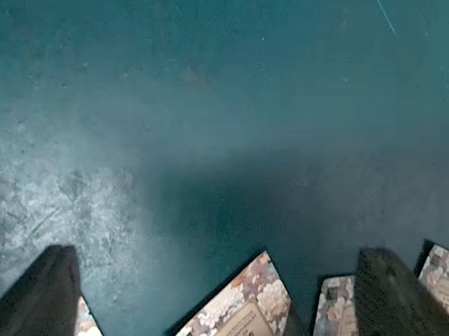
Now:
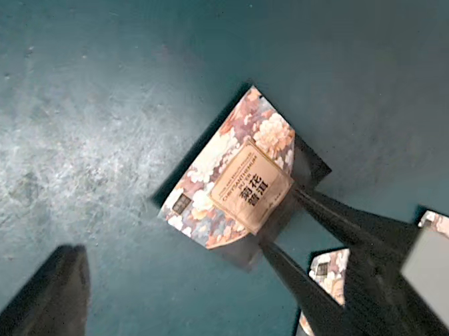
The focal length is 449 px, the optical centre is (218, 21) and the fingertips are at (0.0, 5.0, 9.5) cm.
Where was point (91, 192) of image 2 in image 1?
[125, 194]
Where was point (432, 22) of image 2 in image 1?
[429, 63]
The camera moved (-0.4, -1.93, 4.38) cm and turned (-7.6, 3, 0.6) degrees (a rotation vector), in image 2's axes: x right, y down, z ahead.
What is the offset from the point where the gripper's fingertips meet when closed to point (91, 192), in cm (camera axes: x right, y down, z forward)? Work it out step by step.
Match in image 1: (125, 194)
Lens distortion: small
Corrected for the turn = (125, 194) rotated by (7.6, -3, -0.6) degrees = (106, 131)
Parallax in y = 131 - 192 = -61 px
Pixels from centre = 131 - 21 = 110 px
Depth = (focal length · move down - pixels from centre · move ahead) / parallax = (449 · (-1.93) - 110 · 4.38) / (-61) = (-866.57 - 481.8) / (-61) = -1348.37 / (-61) = 22.1 cm
Right of the camera ≈ -6.3 cm
Down from the camera ≈ 7.9 cm
Offset = (right, down, depth) - fingertips = (-6.3, 7.9, 22.1) - (0.0, 5.0, 9.5) = (-6.3, 2.9, 12.6) cm
Between the fingers? no
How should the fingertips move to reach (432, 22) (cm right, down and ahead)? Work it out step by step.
Match in image 1: (429, 63)
Lens distortion: small
Corrected for the turn = (429, 63) rotated by (7.6, -3, -0.6) degrees = (400, 1)
Parallax in x = 400 - 432 = -32 px
Pixels from centre = 400 - 218 = 182 px
Depth = (focal length · move right - pixels from centre · move ahead) / parallax = (449 · (-0.4) - 182 · 4.38) / (-32) = (-179.6 - 797.16) / (-32) = -976.76 / (-32) = 30.5 cm
Right of the camera = (x - centre x) · depth / focal length = (432 - 218) · 30.5 / 449 = 14.5 cm
Down from the camera = (y - centre y) · depth / focal length = (22 - 21) · 30.5 / 449 = 0.1 cm
Offset = (right, down, depth) - fingertips = (14.5, 0.1, 30.5) - (0.0, 5.0, 9.5) = (14.5, -4.9, 21.0) cm
Between the fingers? no
